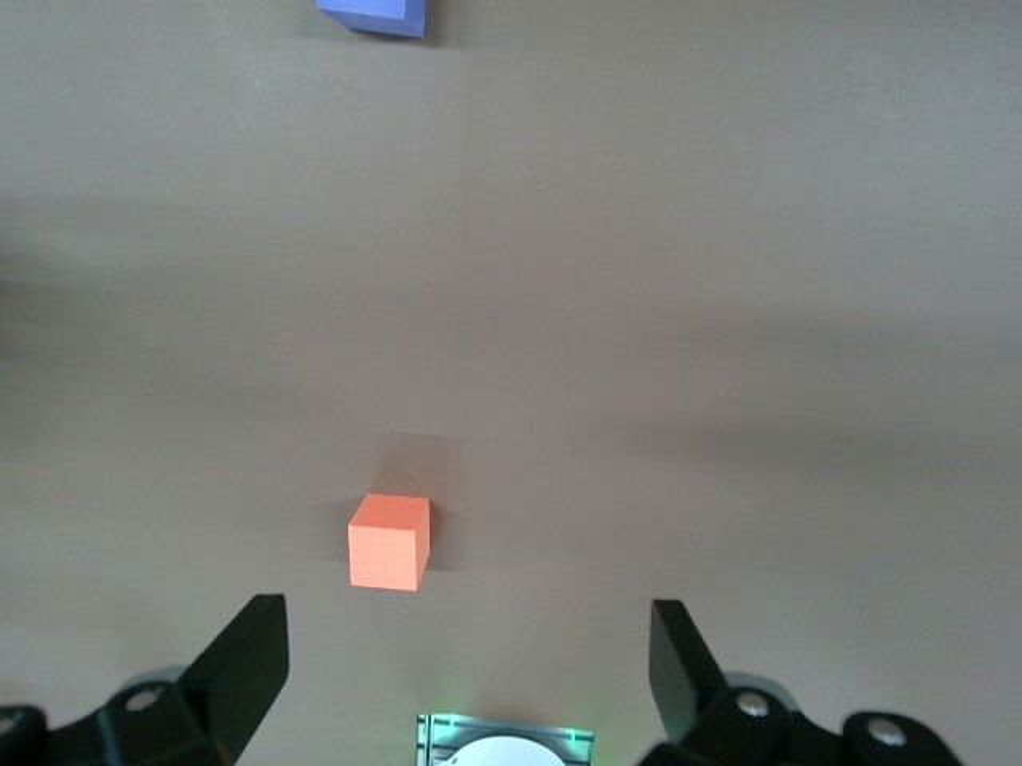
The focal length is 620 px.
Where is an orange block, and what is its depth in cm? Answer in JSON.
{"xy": [388, 530], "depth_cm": 54.0}
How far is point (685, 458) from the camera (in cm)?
55.9
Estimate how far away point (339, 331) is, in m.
0.54
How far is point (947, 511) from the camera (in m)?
0.56
